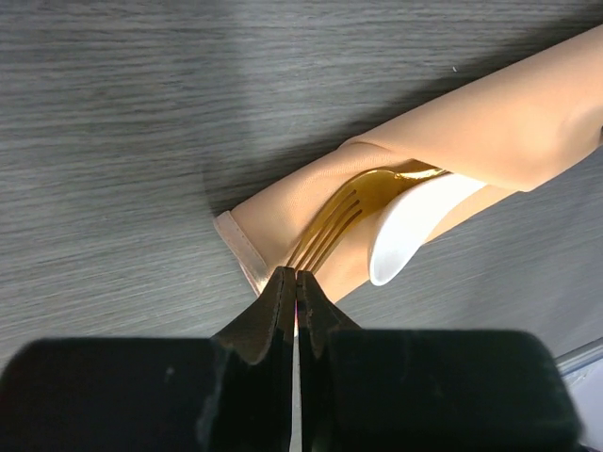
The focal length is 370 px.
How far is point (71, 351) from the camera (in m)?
0.033
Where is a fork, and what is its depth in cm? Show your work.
Location: (365, 195)
Edges: (289, 258), (417, 161)
Apparent size = sqrt((417 - 289)**2 + (258 - 161)**2) = 161 px
Actual size ~ 6.9 cm
Depth = focal length * actual size / apparent size = 370 * 6.9 / 161 = 15.9 cm
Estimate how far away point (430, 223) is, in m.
0.180
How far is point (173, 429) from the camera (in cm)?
2.9
